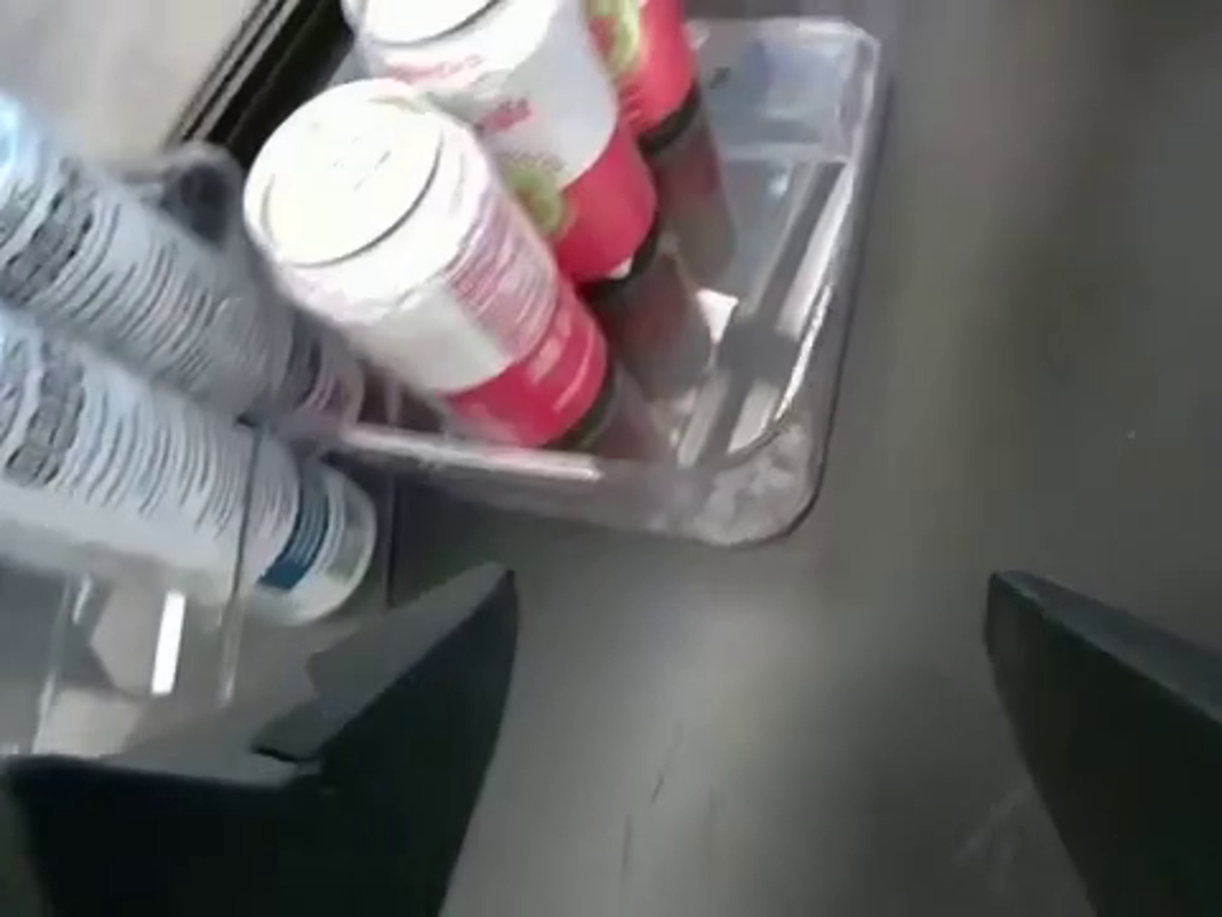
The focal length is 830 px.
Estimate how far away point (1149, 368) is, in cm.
27.7
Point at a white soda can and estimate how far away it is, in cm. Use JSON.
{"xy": [39, 462], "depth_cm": 18.6}
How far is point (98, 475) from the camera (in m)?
0.200
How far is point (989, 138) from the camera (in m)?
0.322
